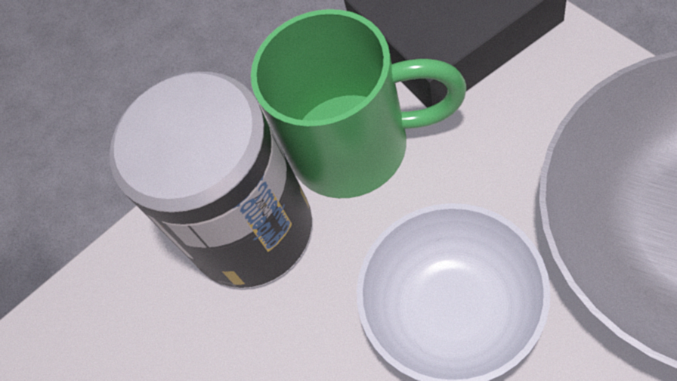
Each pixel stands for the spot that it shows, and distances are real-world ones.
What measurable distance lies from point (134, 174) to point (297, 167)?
109mm

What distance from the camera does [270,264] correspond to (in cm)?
39.4

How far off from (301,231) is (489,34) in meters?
0.15

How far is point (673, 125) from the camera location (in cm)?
40.1

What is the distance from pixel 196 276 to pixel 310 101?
0.409 feet

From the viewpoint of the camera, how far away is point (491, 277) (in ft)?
1.27

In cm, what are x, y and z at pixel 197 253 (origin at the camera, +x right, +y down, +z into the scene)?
(-7.0, 3.2, 37.0)

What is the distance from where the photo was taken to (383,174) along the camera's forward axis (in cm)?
42.1

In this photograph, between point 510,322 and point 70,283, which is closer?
point 510,322

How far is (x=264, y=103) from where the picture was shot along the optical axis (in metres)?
0.37

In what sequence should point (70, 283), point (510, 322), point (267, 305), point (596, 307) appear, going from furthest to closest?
point (70, 283), point (267, 305), point (510, 322), point (596, 307)

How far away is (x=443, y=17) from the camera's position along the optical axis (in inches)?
16.98

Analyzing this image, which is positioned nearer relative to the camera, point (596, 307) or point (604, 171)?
point (596, 307)

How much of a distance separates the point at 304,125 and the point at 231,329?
12.5 cm

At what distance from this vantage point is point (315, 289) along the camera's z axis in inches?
16.07

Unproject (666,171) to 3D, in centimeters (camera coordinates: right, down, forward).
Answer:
(17.6, -1.0, 39.6)

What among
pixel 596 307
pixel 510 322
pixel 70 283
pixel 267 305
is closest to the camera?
pixel 596 307

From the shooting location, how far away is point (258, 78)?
38.2cm

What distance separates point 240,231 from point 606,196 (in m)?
0.19

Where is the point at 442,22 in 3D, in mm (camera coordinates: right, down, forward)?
(60, -98, 430)

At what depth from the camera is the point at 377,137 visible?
38.8 centimetres

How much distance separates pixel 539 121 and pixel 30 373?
0.32 meters
